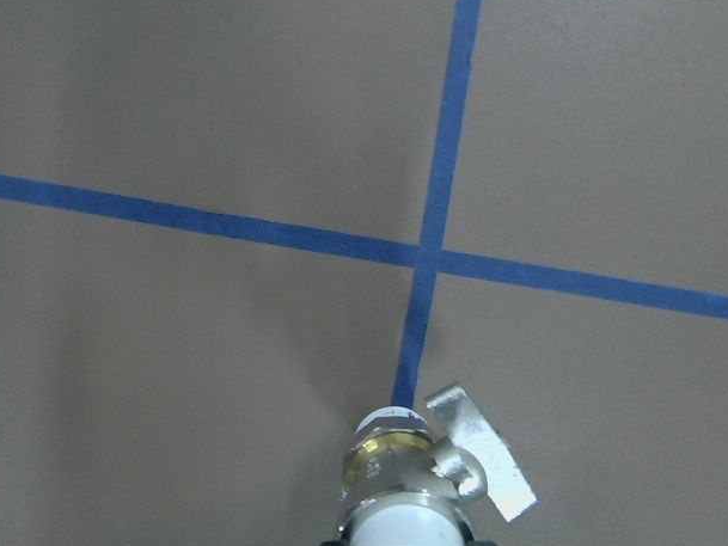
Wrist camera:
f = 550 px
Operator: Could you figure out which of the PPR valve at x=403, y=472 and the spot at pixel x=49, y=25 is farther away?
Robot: spot at pixel x=49, y=25
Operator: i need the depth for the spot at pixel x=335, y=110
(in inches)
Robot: 9.0
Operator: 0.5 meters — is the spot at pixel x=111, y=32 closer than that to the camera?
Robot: Yes.
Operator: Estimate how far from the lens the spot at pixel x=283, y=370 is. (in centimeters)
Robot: 24.2
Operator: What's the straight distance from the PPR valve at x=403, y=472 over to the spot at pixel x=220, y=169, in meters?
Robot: 0.142
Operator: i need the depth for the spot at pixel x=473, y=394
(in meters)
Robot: 0.243
